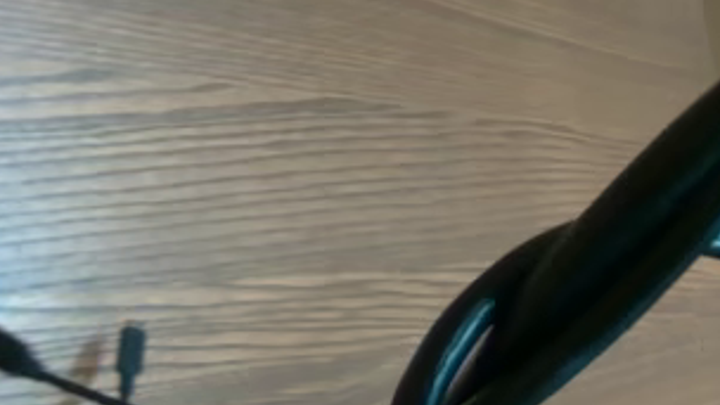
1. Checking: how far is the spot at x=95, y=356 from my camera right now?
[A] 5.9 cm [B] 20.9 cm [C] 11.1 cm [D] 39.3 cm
[D]
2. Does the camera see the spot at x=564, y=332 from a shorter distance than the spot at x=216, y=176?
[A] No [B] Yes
[B]
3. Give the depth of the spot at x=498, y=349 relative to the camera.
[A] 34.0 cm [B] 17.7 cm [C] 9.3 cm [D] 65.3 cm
[C]
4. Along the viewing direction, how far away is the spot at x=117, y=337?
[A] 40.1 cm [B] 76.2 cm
[A]
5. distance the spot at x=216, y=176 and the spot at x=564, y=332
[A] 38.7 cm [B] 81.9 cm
[A]
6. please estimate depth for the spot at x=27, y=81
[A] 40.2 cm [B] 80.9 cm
[A]
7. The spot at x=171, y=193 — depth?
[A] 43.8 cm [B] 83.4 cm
[A]
